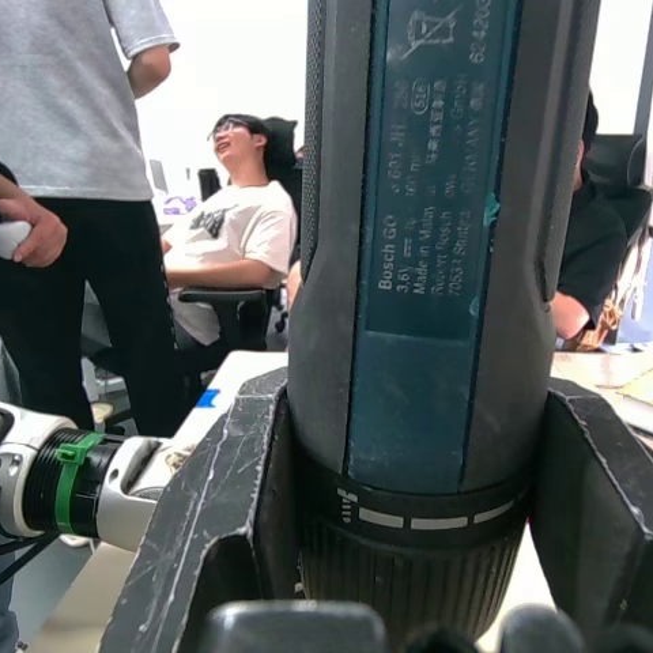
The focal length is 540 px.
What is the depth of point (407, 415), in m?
0.066
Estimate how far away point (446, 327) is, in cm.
6.3
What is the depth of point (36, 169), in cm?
98.1
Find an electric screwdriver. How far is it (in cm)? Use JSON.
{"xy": [446, 102], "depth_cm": 5.8}
